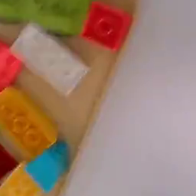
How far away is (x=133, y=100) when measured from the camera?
280 mm

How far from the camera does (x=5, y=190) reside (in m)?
0.31

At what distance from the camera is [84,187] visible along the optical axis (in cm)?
31.5

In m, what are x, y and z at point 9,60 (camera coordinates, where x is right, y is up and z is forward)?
(-0.078, 0.033, 0.285)

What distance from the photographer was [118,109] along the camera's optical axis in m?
0.29

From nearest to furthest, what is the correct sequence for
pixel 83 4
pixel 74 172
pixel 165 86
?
pixel 83 4
pixel 165 86
pixel 74 172

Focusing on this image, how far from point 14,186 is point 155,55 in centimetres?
18.5

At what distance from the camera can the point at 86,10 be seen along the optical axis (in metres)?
0.25

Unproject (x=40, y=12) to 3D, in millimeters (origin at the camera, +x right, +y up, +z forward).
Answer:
(-46, 69, 253)

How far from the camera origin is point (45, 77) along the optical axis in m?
0.28

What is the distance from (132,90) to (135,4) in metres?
0.08

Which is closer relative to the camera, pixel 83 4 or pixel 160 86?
pixel 83 4

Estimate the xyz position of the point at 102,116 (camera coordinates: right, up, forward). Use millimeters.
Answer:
(5, -17, 291)

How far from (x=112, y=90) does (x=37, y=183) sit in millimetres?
109

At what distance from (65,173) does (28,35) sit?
0.14m

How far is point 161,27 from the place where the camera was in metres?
0.26

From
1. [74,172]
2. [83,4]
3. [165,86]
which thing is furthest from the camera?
[74,172]

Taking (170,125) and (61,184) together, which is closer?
(170,125)

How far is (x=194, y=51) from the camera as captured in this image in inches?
10.06

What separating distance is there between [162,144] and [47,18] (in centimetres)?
15.3

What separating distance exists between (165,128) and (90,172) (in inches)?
3.58

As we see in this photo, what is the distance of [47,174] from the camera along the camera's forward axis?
280 mm

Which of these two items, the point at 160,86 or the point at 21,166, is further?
the point at 21,166
